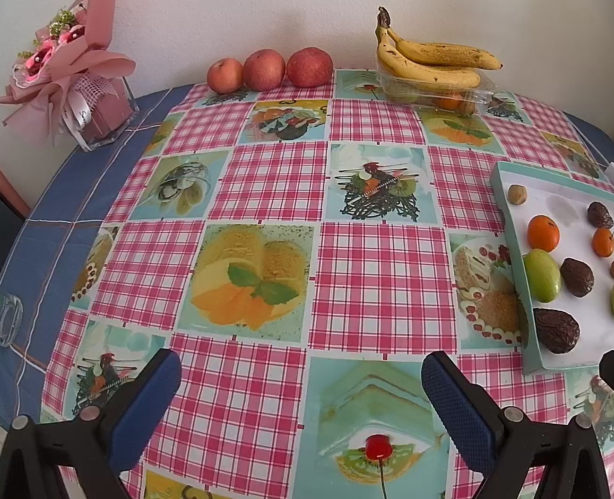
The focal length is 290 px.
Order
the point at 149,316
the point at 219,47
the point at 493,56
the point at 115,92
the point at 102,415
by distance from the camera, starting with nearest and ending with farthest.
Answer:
the point at 102,415
the point at 149,316
the point at 493,56
the point at 115,92
the point at 219,47

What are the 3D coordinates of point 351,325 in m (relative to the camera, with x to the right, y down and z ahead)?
(0.037, 0.062, 0.230)

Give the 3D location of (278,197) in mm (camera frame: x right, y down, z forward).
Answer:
(-31, -57, 313)

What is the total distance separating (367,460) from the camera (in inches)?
6.56

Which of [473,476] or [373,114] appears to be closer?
[473,476]

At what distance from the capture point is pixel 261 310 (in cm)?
24.3

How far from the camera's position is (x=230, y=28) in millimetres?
434

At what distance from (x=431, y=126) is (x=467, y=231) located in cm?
17.8

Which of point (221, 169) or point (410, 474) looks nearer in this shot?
point (410, 474)

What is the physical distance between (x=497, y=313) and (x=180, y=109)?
1.862 feet

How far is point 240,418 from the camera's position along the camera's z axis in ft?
0.631

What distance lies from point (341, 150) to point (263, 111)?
0.155 metres

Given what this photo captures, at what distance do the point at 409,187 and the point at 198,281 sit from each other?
0.242m

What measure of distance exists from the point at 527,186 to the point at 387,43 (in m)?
0.277

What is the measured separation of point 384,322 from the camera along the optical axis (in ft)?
0.748

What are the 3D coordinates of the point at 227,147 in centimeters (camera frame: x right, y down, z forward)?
(-10.8, -14.1, 37.0)

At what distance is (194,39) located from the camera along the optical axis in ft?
1.482

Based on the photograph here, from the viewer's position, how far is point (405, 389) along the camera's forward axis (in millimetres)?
196

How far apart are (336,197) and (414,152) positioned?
124 millimetres

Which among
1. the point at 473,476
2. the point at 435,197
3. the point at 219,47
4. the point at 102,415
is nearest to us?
the point at 102,415

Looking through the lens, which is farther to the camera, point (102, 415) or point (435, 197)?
point (435, 197)

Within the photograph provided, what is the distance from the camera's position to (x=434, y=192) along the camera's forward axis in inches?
11.72

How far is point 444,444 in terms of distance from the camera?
165 millimetres
